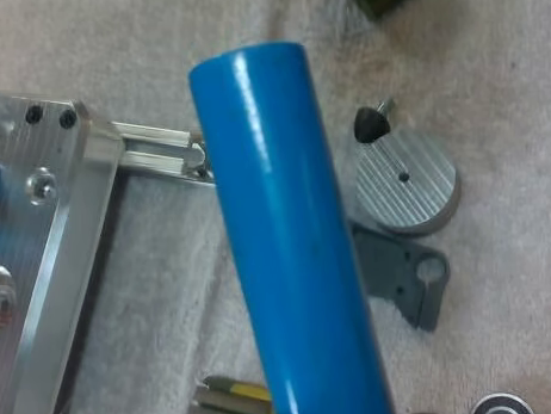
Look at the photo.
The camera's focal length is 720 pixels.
range to the flat grey bracket near column 406, row 277 = 34.7 centimeters
sensor-to-surface at column 376, row 18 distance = 38.2 centimeters
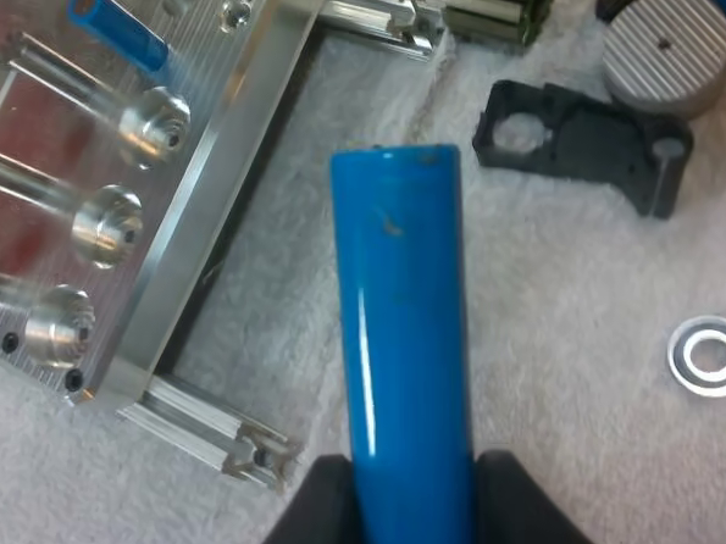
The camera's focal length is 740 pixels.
range to the round disc near column 668, row 49 = 29.2 centimeters
sensor-to-surface at column 304, row 381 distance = 35.0 centimeters
